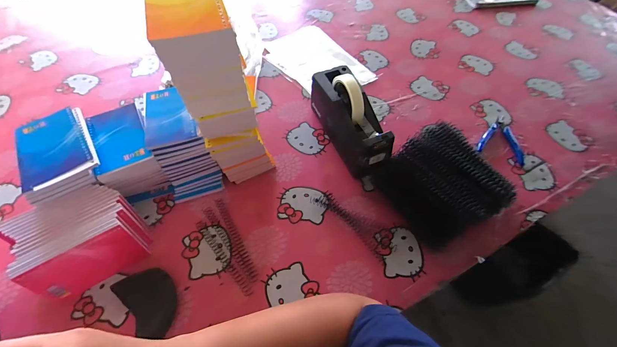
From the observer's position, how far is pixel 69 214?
38.8 centimetres

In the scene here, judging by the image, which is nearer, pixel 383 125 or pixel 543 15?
pixel 383 125

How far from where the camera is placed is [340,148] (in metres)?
0.53

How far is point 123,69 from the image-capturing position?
0.66 m

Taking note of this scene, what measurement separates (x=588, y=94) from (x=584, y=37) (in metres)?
0.28

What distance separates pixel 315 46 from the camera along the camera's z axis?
0.71 metres

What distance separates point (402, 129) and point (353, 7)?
19.27 inches

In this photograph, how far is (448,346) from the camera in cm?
119.2

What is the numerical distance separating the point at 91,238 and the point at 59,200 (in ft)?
0.28

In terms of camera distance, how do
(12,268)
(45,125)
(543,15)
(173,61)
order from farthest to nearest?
(543,15) → (45,125) → (12,268) → (173,61)

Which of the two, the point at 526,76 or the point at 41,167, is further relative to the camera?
the point at 526,76

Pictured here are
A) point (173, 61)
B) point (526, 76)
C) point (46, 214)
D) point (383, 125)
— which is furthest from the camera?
point (526, 76)

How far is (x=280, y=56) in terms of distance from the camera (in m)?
0.69

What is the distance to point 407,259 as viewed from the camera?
1.427ft

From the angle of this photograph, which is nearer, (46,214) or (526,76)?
(46,214)

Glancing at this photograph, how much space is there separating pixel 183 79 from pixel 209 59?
39 millimetres

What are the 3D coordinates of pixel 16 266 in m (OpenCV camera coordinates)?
(-0.374, 0.119, 0.350)

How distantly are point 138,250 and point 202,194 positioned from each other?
129 millimetres

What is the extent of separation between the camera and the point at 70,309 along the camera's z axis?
389 mm

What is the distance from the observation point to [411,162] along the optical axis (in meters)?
0.44

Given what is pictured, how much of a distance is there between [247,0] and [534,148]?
2.793 ft

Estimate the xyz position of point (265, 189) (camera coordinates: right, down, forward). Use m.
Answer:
(-0.078, 0.029, 0.495)

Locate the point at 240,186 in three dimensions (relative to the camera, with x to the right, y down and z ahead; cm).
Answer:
(-12.4, 2.4, 49.6)
